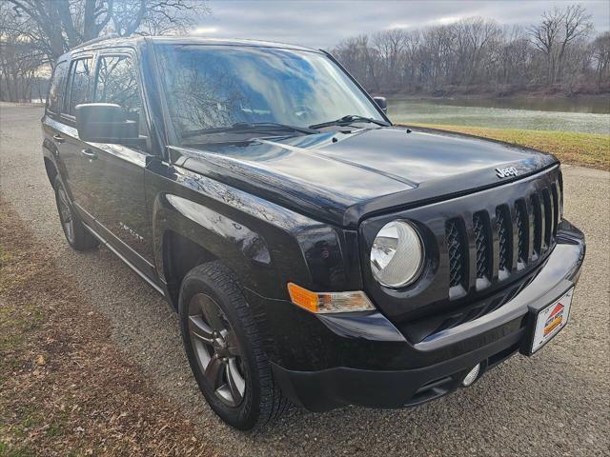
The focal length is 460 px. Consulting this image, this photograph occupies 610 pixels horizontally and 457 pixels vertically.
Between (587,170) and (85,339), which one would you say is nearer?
(85,339)

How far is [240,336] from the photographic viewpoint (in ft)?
6.64

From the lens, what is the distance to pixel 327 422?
2.43 metres

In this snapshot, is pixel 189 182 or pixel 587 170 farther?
pixel 587 170

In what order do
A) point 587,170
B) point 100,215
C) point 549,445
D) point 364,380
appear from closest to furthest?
point 364,380
point 549,445
point 100,215
point 587,170

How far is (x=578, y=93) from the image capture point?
65750 mm

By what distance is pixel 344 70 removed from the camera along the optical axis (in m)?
3.90

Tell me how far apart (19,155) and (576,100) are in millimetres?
65612

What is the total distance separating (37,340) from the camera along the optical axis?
3.23 metres

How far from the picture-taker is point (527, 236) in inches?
85.5

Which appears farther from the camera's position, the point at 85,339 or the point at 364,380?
the point at 85,339

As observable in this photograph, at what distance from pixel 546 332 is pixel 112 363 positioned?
252 cm

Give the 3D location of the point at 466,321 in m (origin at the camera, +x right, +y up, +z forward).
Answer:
(0.64, -0.37, 1.85)

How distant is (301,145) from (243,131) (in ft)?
1.39

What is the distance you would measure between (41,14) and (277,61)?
2996 centimetres

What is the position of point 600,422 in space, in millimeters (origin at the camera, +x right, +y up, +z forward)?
(1535, -1006, 2404)

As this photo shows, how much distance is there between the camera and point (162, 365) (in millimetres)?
2955

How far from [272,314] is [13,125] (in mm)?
24870

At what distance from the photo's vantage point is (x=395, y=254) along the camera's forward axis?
70.2 inches

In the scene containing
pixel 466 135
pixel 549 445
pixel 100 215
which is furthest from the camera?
pixel 100 215

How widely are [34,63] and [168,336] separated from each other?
3069cm

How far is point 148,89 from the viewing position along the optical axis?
8.92ft

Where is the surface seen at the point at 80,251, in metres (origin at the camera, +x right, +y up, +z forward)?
(-2.42, -0.25, 5.00)
